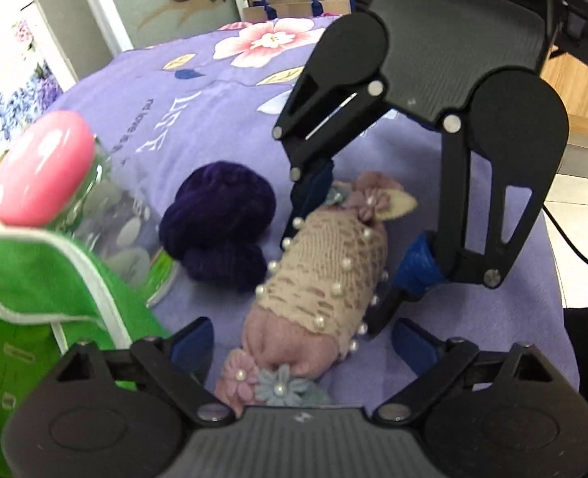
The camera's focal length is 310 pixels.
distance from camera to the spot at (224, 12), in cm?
It's roughly 93.3 centimetres from the lens.
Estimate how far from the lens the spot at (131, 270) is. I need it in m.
0.155 metres from the camera.
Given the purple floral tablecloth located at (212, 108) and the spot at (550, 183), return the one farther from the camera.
My answer is the purple floral tablecloth located at (212, 108).
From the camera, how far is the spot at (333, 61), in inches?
I'd say 5.4 inches.
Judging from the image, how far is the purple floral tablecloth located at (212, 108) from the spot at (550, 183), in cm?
It comes to 30.0 centimetres.
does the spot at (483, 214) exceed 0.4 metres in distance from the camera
nope
